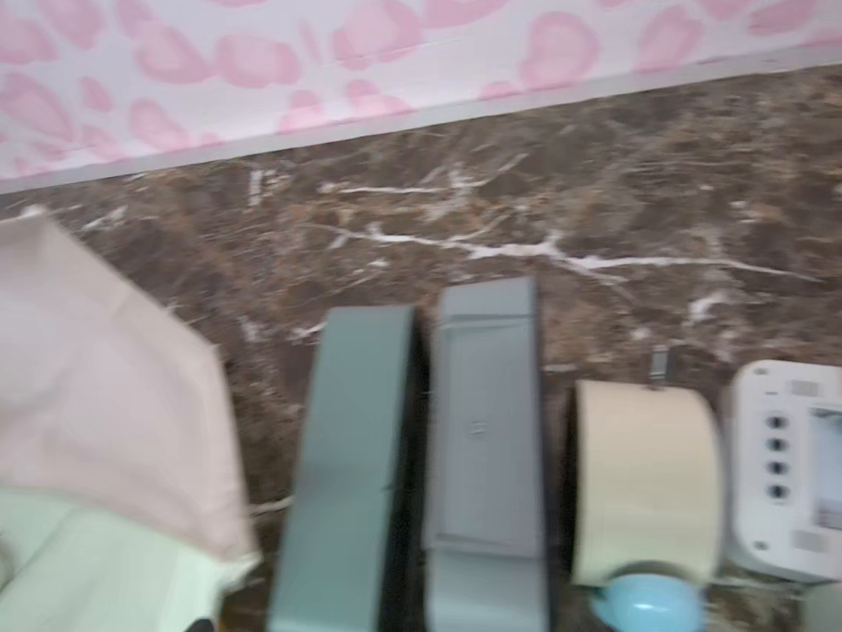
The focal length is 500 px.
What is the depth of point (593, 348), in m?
0.30
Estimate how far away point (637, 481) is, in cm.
18.9
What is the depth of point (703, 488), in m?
0.18
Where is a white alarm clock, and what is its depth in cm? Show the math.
Location: (809, 501)
Endpoints: (804, 364), (809, 581)
Size in pixels = sqrt((809 - 804)**2 + (581 - 364)**2) = 217 px
True size ~ 9.2 cm
Depth = focal length * true size / size in pixels = 500 * 9.2 / 217 = 21.2 cm
